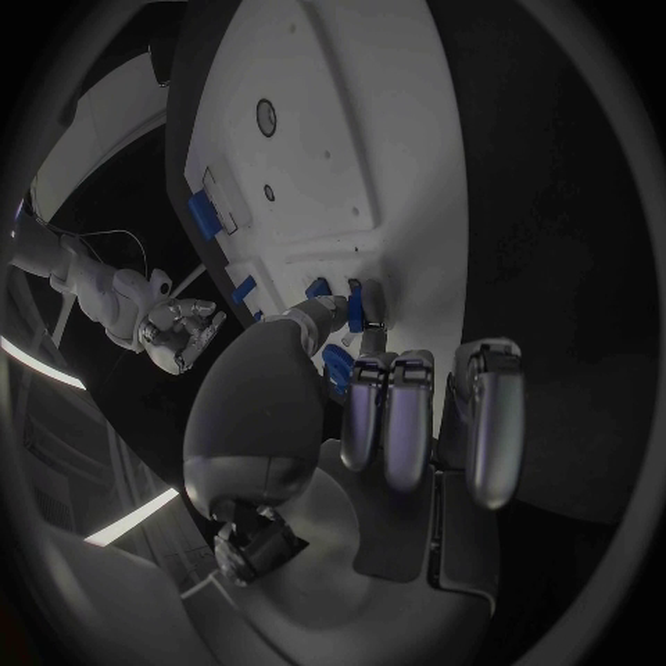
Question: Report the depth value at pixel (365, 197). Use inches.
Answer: 3.6 inches from the camera.

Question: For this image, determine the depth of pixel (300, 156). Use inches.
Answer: Estimated at 3.8 inches.

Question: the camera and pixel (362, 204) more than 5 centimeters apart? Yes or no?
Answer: yes

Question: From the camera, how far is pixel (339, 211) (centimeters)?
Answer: It's 10.8 centimeters away.

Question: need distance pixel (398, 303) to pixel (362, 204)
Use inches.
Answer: Best guess: 2.5 inches.

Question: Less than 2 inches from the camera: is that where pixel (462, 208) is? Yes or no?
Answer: no

